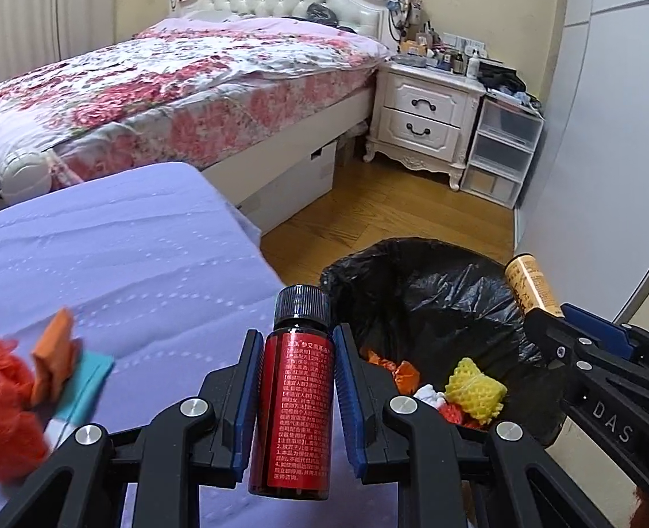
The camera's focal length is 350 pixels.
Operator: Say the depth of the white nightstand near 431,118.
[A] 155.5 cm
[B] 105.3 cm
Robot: [A] 155.5 cm
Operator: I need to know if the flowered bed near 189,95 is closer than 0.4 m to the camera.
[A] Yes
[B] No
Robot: [B] No
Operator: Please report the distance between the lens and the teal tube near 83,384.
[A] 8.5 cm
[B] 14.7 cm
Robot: [B] 14.7 cm
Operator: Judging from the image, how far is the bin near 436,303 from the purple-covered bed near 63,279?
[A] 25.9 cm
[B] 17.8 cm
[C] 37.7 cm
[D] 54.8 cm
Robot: [C] 37.7 cm
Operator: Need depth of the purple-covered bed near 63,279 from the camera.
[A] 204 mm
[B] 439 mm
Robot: [A] 204 mm
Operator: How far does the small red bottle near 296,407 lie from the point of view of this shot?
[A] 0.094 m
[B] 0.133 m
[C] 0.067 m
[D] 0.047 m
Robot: [A] 0.094 m
